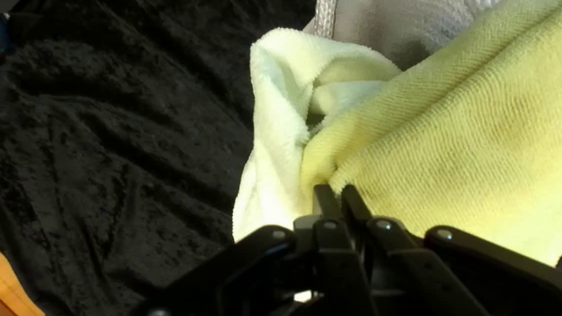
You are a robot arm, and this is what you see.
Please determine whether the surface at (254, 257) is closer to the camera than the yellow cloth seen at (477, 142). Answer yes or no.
yes
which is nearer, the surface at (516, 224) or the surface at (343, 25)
the surface at (516, 224)
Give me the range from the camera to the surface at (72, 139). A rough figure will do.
approx. 373mm
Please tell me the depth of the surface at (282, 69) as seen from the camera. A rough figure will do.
approx. 204mm
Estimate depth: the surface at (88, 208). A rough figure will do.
approx. 402mm
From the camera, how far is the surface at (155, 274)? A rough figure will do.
approx. 418mm
